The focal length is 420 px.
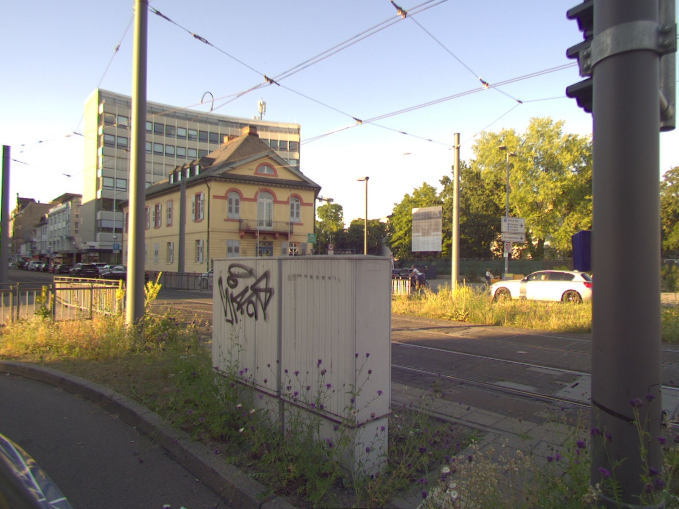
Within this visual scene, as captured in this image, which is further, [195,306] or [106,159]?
[106,159]

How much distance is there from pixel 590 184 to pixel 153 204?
196 feet

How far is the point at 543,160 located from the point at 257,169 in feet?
133

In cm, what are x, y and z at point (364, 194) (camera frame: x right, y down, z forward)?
(97, -221, 1599)

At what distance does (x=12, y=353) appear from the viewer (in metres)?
6.65

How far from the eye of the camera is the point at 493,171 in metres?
56.0

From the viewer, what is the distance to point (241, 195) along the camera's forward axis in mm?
38033

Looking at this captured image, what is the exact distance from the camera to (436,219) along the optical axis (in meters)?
57.4

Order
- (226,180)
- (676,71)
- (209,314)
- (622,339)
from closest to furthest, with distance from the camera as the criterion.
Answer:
(676,71)
(622,339)
(209,314)
(226,180)

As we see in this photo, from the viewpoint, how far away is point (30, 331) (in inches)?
311

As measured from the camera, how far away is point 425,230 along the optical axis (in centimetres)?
5855

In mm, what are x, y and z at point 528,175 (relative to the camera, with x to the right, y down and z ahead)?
(23686, -9635, 51993)

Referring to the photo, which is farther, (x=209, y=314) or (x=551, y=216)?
(x=551, y=216)

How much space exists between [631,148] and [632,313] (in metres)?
13.0

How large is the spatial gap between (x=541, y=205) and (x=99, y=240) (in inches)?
2551

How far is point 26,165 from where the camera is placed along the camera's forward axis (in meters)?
20.0

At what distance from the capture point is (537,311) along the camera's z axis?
1310 cm

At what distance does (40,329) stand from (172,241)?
3735cm

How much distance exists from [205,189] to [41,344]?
32.4m

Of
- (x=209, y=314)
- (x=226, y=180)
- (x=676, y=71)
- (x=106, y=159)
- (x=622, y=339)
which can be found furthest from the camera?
(x=106, y=159)

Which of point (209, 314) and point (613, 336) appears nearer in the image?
point (613, 336)

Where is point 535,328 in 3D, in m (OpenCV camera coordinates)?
(4.72, 1.74, 9.99)

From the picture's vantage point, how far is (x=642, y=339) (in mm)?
8472
